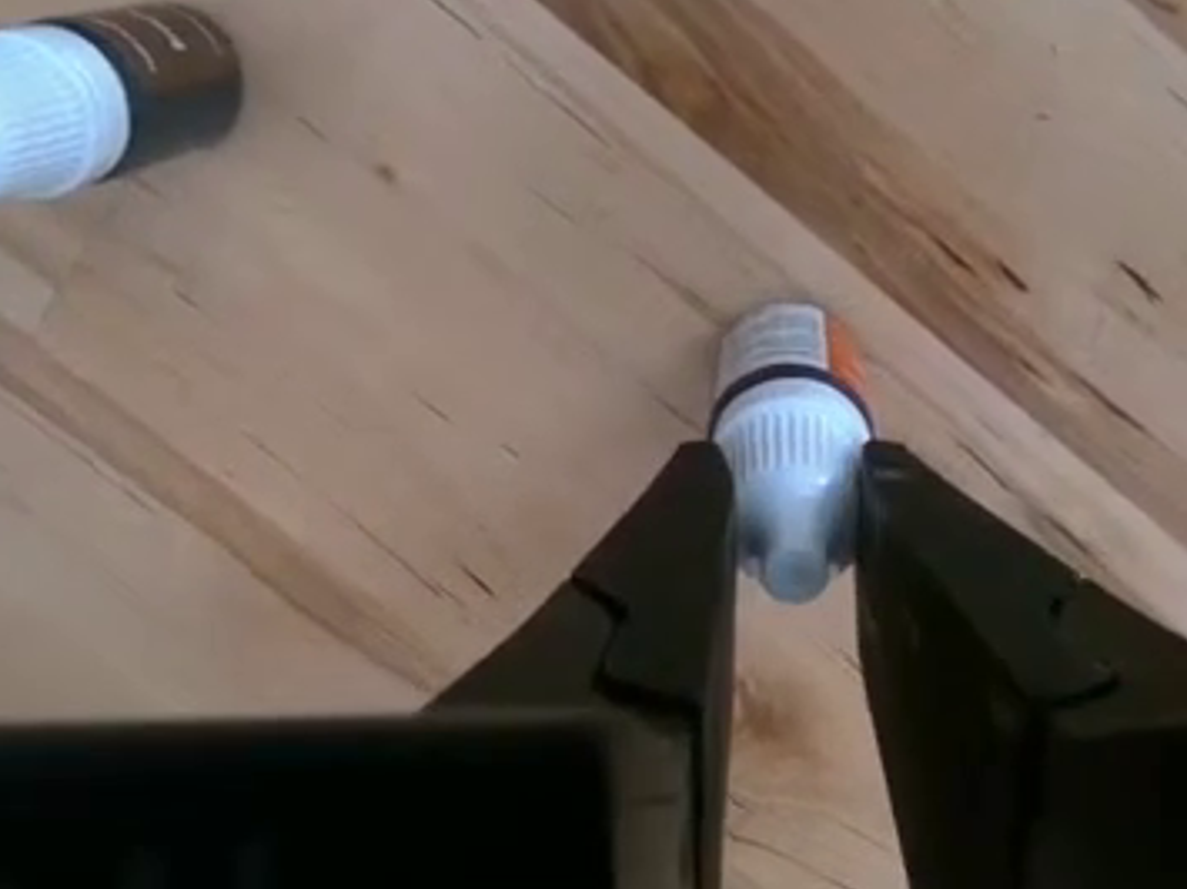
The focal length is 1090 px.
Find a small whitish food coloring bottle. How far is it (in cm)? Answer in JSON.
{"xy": [58, 101], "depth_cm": 11.0}
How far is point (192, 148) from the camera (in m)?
0.137
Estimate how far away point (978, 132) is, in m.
0.130
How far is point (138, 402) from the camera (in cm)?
16.0
